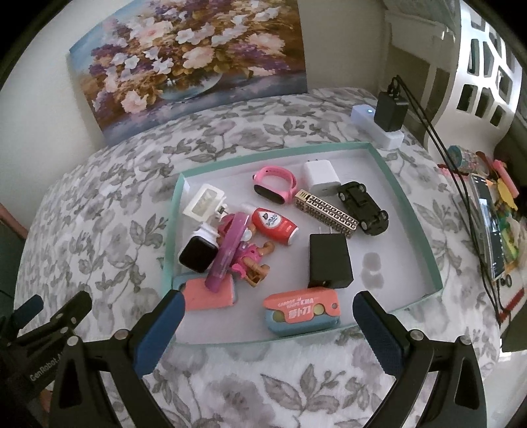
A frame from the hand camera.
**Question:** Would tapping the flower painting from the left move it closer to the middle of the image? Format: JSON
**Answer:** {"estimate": "yes"}

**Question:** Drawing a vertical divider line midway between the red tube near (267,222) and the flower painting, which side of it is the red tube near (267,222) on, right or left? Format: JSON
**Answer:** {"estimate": "right"}

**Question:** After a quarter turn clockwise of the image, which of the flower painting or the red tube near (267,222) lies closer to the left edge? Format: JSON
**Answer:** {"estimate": "the red tube"}

